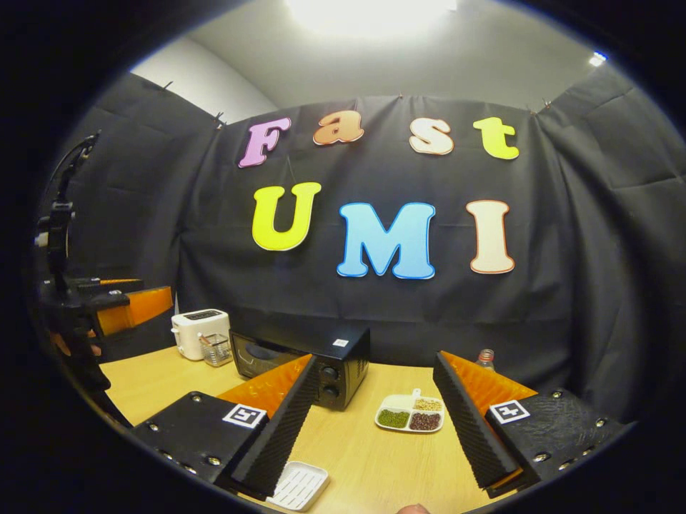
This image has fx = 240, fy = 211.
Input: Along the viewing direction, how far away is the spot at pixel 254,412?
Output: The distance between the lens and the spot at pixel 254,412 is 67 mm.
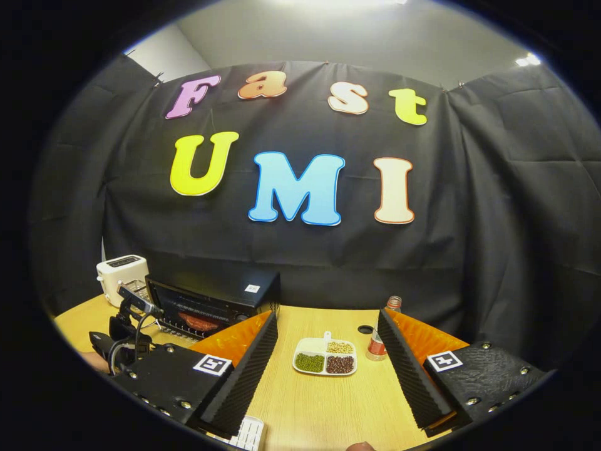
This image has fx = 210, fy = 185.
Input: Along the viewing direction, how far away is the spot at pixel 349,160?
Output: The distance between the lens and the spot at pixel 349,160 is 704 mm.
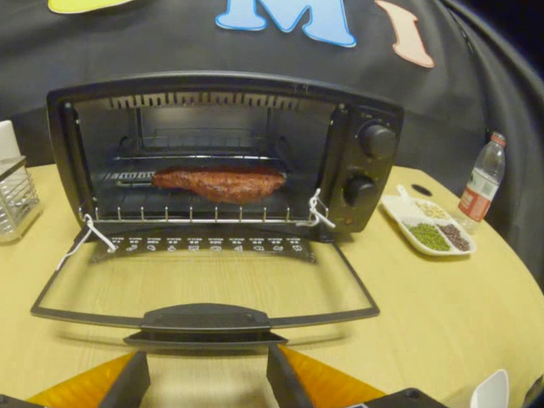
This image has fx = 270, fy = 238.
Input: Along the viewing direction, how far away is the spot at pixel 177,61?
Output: The distance between the lens and the spot at pixel 177,61 is 463 mm.
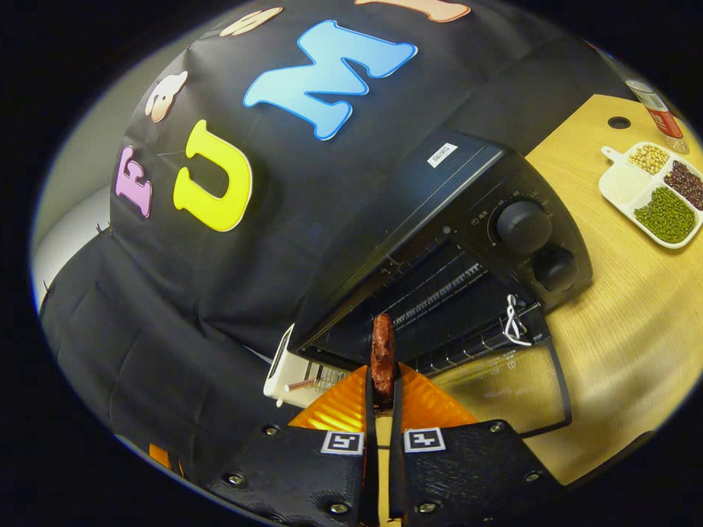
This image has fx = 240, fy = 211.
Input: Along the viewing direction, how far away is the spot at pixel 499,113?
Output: The distance between the lens and the spot at pixel 499,113 is 292 mm.
